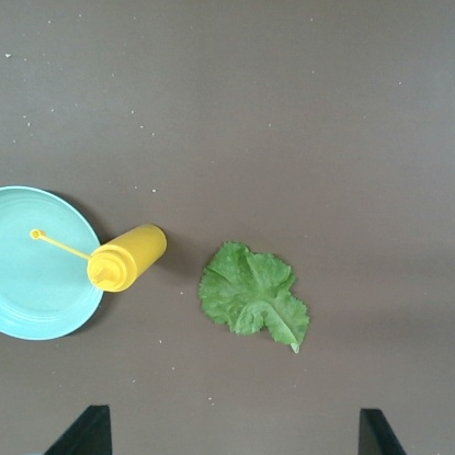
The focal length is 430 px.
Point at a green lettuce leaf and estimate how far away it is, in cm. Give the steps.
Pixel: (246, 295)
Opposite edges: (203, 274), (305, 313)
Size in the image = √((305 − 203)² + (313 − 274)²) = 109 px
True size ≈ 14.3 cm
Depth = focal length × true size / size in the image = 430 × 14.3 / 109 = 56.4 cm
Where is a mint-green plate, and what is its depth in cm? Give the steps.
Pixel: (29, 288)
Opposite edges: (19, 187), (29, 339)
Size in the image = √((29 − 19)² + (339 − 187)²) = 152 px
True size ≈ 19.7 cm
Depth = focal length × true size / size in the image = 430 × 19.7 / 152 = 55.7 cm
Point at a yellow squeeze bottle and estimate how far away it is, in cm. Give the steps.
Pixel: (118, 261)
Opposite edges: (111, 240), (141, 272)
Size in the image = √((141 − 111)² + (272 − 240)²) = 44 px
True size ≈ 4.3 cm
Depth = focal length × true size / size in the image = 430 × 4.3 / 44 = 42.0 cm
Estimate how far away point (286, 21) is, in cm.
48.3
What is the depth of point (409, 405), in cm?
59.3
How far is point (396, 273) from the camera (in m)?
0.55
